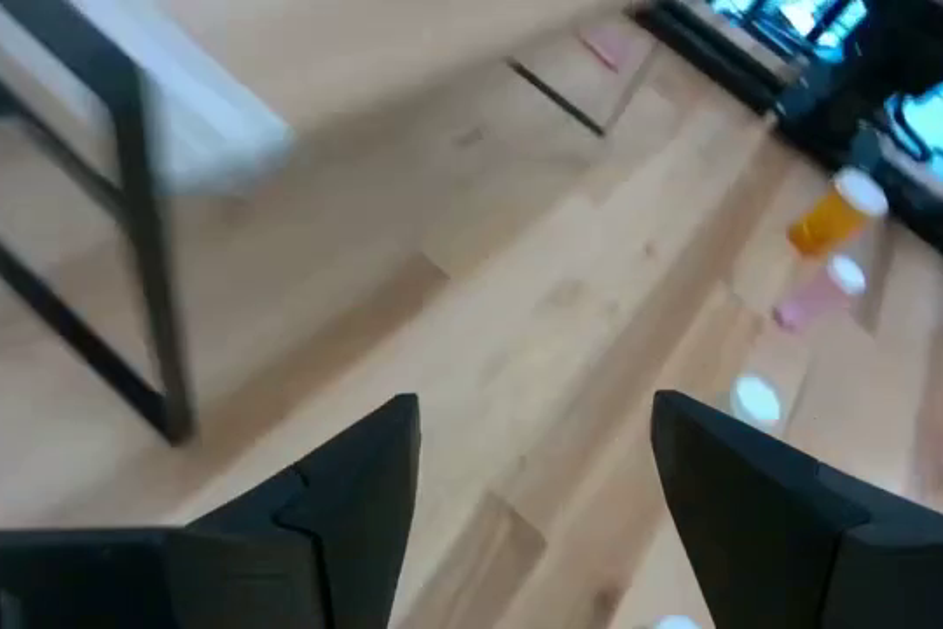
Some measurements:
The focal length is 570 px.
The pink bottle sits thirty-seven centimetres from the gripper's fingertips.
